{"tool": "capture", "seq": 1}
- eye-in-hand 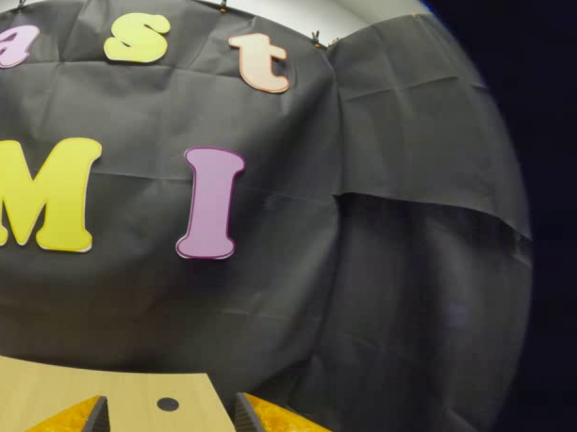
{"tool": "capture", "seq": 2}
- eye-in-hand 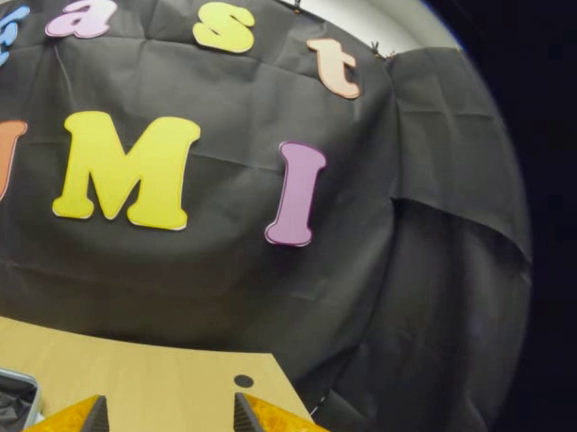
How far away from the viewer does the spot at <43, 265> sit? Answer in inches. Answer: 24.5
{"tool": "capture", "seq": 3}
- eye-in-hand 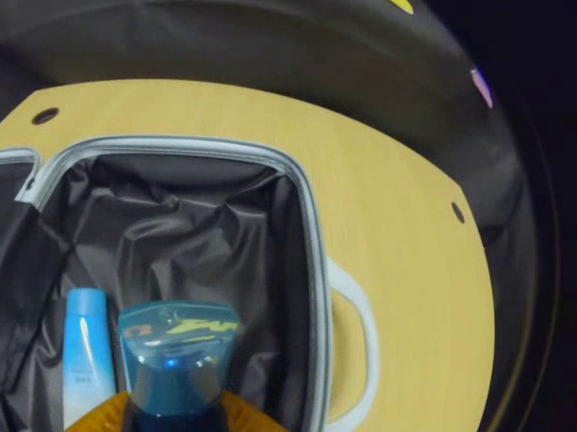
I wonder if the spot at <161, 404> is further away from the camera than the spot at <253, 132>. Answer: No.
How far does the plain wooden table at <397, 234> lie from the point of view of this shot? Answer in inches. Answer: 16.1
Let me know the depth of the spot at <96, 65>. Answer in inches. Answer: 21.9
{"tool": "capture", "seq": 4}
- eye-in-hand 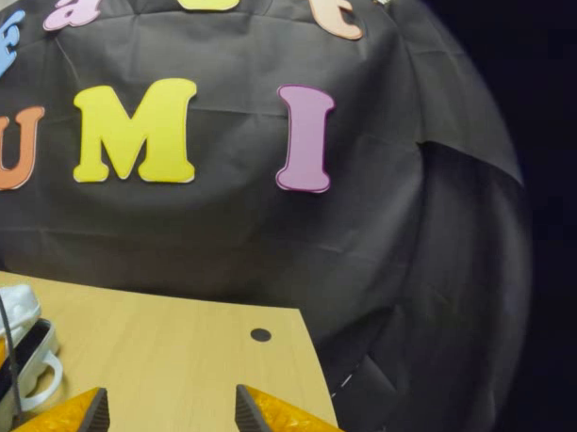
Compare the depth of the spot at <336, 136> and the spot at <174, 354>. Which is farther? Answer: spot at <336, 136>
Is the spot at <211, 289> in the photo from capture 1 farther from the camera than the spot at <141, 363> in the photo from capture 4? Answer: Yes.
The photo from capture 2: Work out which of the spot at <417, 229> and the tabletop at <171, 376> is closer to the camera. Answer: tabletop at <171, 376>
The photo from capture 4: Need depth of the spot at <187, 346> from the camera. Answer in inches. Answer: 24.2
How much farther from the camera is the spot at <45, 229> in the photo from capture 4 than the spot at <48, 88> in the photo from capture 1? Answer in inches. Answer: 5.6
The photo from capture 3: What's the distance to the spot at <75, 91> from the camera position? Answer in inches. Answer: 19.5
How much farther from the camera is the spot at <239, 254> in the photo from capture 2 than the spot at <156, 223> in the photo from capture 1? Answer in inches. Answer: 4.4
